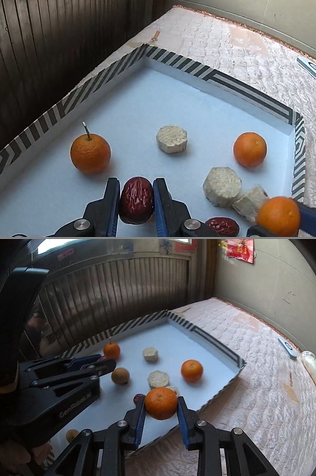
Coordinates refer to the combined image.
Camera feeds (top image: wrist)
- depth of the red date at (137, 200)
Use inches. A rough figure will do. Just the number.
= 4
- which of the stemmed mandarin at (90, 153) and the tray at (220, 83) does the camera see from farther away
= tray
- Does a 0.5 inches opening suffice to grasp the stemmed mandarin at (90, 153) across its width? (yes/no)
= no
